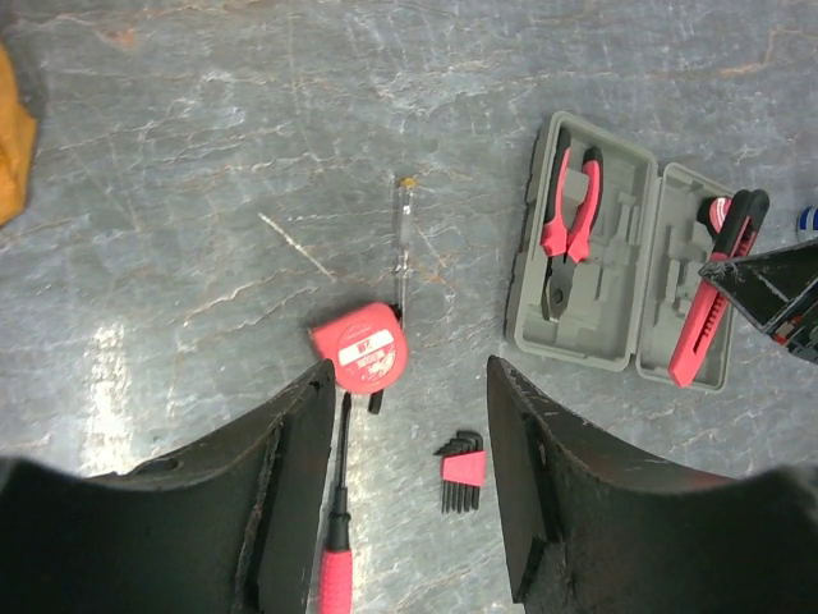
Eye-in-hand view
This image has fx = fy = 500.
The case @ (637, 280): left or right of the hand?
Right.
Of the red screwdriver @ (336, 562) and the red utility knife @ (748, 207), which do my fingertips lie closer to?
The red screwdriver.
If the gripper moves 10 centimetres in the direction it points, is it still short of the case @ (637, 280), or not?
Yes.
